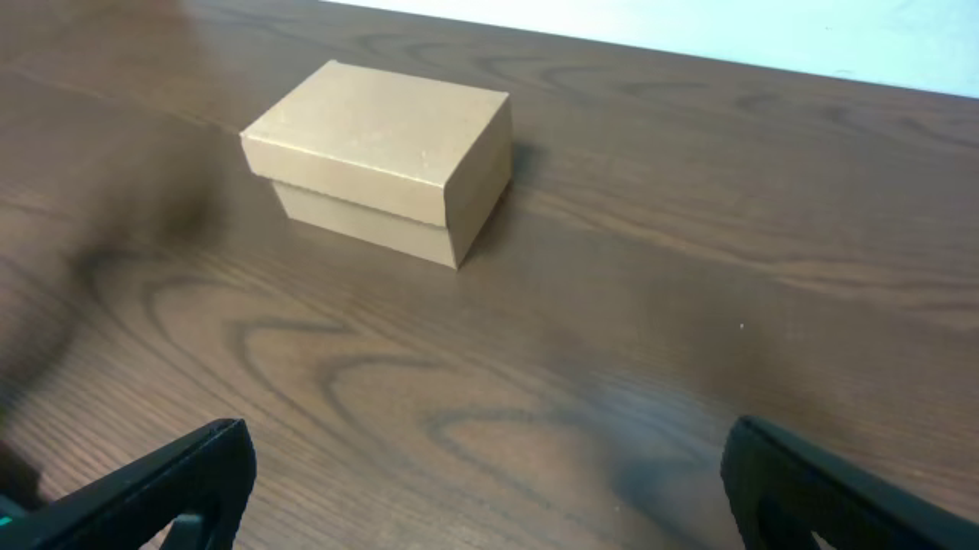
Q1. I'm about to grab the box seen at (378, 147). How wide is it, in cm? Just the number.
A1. 15.7

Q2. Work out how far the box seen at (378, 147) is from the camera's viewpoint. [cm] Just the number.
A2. 39.9

